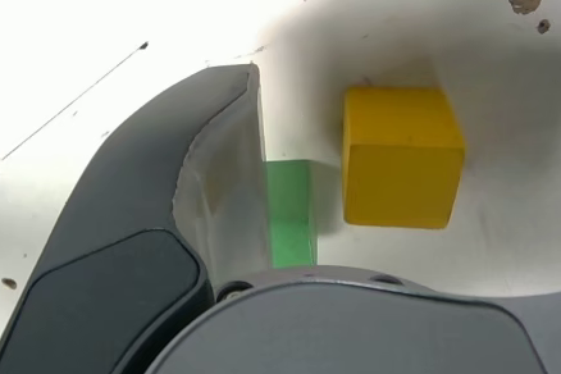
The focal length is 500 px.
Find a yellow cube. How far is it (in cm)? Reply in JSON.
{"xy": [404, 144], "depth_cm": 17.2}
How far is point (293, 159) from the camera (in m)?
0.232
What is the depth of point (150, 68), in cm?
21.3
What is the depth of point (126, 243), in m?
0.073
